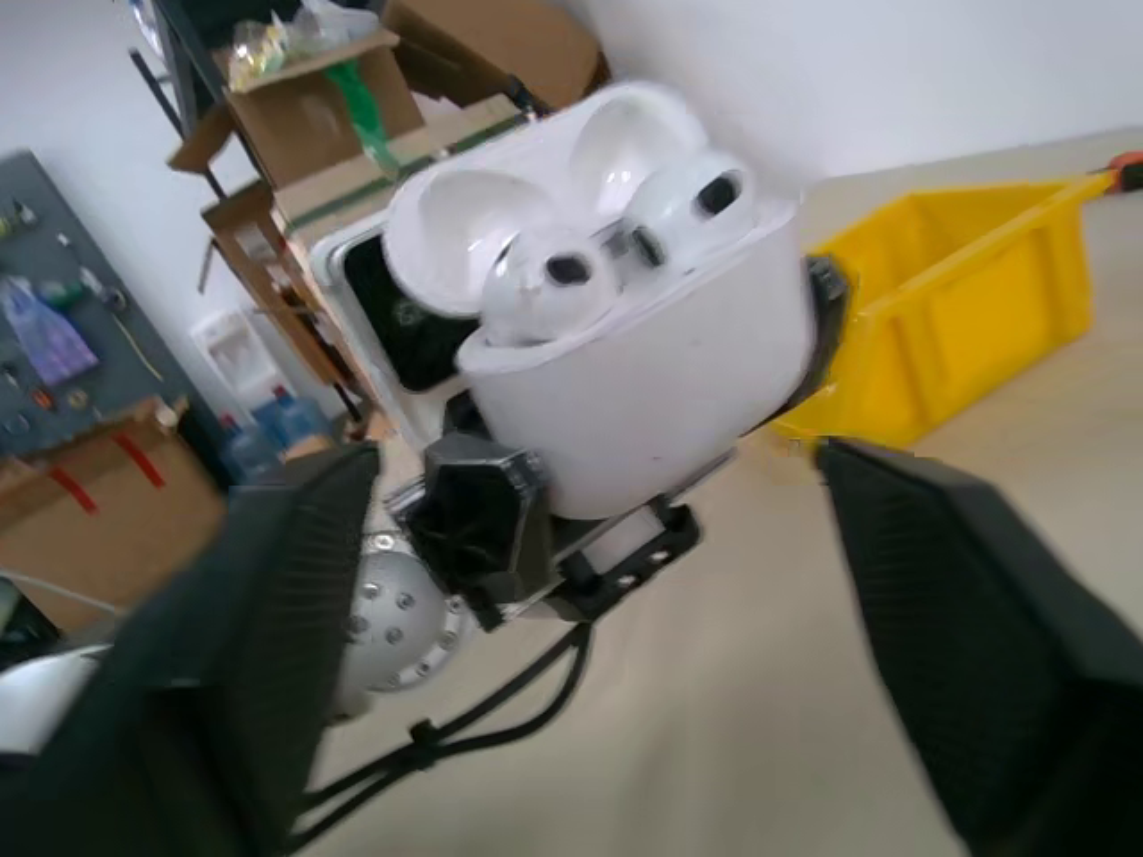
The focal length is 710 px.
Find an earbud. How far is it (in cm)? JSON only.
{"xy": [554, 284], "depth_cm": 10.0}
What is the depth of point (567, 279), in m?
0.101
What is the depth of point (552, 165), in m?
0.114
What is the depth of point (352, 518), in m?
0.091
